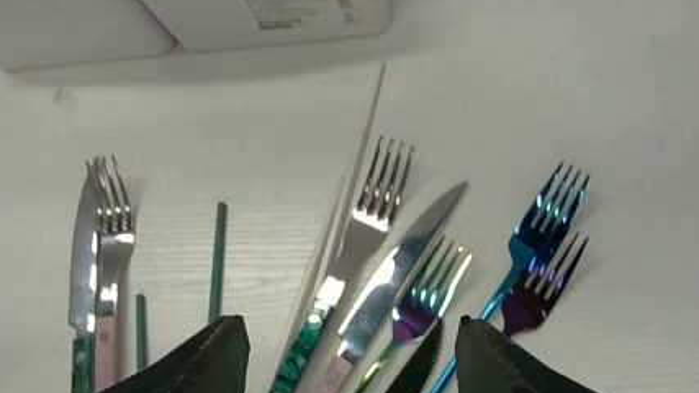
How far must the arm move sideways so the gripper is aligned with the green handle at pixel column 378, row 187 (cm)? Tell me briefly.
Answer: From here, 1.7 cm right.
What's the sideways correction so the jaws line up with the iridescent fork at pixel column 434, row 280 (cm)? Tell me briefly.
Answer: 4.6 cm right or so.
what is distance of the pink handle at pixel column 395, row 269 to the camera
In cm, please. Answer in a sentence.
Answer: The depth is 35.9 cm.
